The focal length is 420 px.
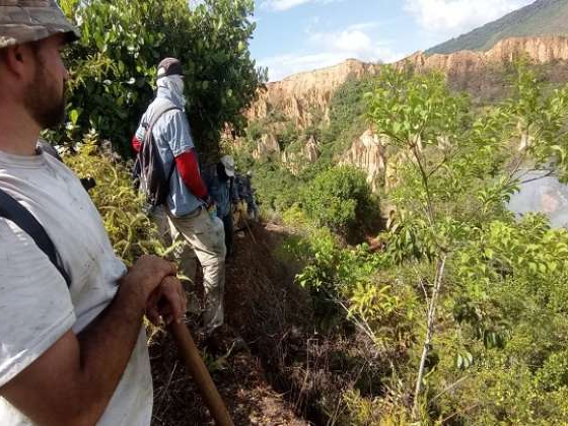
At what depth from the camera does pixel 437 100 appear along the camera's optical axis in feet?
8.52

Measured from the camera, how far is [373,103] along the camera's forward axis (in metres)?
2.69

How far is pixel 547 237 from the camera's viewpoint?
8.06 ft

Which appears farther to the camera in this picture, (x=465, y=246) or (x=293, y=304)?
(x=293, y=304)

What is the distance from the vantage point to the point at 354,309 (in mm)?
4244

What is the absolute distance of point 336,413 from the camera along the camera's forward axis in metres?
3.66

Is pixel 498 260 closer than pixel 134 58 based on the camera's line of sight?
Yes

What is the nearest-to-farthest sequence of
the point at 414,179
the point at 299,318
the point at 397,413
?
the point at 414,179 < the point at 397,413 < the point at 299,318

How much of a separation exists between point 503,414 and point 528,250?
4807 mm

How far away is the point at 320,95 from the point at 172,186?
57.2m

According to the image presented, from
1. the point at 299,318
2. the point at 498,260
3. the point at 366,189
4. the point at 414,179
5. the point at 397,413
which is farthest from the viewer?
the point at 366,189

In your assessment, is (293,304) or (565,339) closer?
(293,304)

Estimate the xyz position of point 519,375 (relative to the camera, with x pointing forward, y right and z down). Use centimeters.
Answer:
(682, 376, 260)

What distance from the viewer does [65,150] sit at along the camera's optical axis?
123 inches

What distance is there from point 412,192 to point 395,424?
210 cm

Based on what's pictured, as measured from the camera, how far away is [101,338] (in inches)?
32.1

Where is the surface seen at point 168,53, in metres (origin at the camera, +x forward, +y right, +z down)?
(4.33, -1.20, -1.66)

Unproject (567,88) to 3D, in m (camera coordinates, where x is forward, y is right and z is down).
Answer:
(2.49, 1.65, -0.72)

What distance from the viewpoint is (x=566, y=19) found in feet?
265

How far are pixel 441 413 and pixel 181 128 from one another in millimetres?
4078

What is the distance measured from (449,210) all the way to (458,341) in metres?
1.36

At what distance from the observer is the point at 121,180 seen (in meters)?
3.15

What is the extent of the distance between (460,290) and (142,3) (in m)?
3.95
